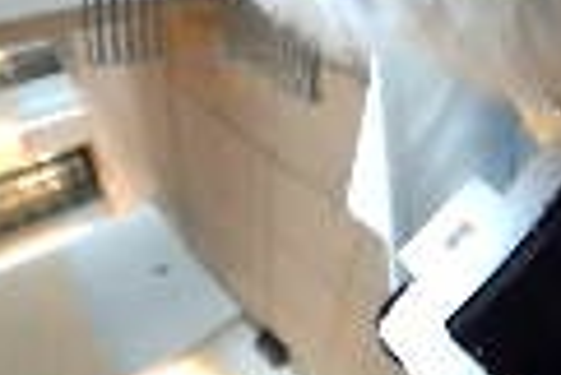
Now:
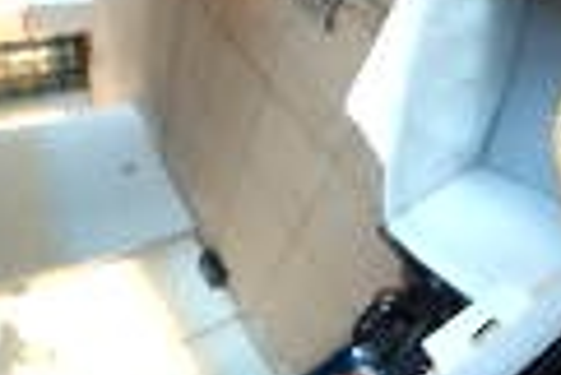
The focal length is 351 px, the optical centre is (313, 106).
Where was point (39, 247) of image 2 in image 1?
[93, 368]
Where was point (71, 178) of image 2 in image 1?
[108, 292]
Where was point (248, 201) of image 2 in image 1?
[287, 276]
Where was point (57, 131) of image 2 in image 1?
[83, 247]
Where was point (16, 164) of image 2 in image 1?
[50, 290]
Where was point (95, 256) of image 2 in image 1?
[151, 363]
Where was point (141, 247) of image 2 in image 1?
[195, 343]
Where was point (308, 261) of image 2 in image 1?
[364, 321]
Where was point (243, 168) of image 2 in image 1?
[274, 245]
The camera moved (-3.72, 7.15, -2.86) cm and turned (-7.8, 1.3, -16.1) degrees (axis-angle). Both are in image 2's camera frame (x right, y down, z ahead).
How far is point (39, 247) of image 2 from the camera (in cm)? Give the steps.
Match in image 1: (93, 368)
Lens distortion: too large to triangulate
Depth ~ 243.9 cm
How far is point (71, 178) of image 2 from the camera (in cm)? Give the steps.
Match in image 1: (108, 292)
Lens distortion: too large to triangulate
Depth ~ 306.0 cm
